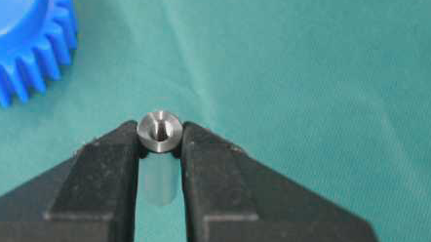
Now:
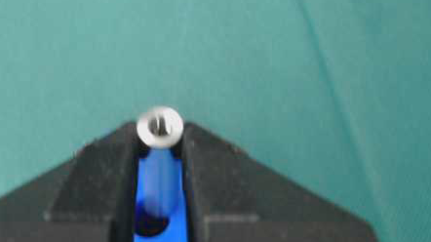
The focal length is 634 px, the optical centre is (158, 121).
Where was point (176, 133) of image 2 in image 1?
moved
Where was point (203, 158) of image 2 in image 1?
on the gripper
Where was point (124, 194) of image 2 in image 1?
on the gripper
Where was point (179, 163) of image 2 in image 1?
moved
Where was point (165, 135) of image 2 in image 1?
moved
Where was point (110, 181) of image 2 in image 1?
on the gripper
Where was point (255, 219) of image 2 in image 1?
on the gripper
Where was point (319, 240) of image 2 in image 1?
on the gripper
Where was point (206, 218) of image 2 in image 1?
on the gripper
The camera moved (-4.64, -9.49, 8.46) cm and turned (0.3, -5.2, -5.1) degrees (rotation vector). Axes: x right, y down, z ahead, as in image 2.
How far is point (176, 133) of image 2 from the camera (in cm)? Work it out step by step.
In image 1: it moved, so can't triangulate
Depth by eye: about 14.1 cm
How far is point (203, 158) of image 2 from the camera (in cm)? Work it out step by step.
In image 1: it moves with the camera, so can't triangulate
Depth by eye: about 12.4 cm
